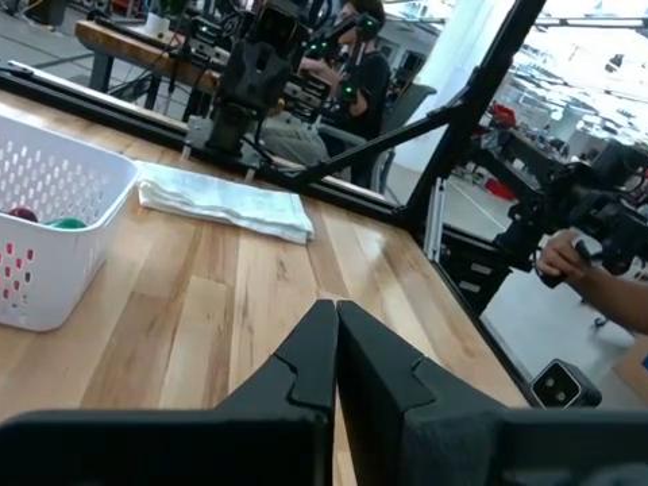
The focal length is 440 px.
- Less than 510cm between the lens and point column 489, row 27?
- Yes.
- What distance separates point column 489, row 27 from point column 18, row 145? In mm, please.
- 4388mm.
